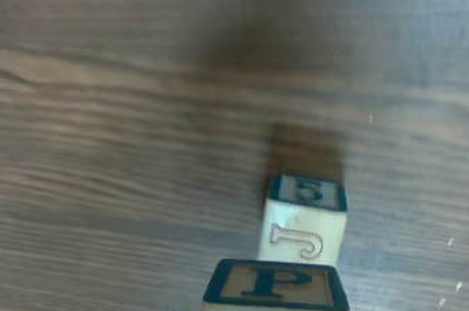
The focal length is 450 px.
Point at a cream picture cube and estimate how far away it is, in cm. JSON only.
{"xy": [276, 304], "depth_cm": 8.8}
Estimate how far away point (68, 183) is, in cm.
20.3
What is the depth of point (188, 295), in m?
0.22
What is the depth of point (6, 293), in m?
0.23
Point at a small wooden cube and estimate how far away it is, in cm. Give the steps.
Location: (304, 215)
Opposite edges: (263, 215), (344, 226)
Size in the image = √((344 - 263)² + (226 - 215)²) = 82 px
Actual size ≈ 2.9 cm
Distance = focal length · actual size / size in the image = 450 · 2.9 / 82 = 15.9 cm
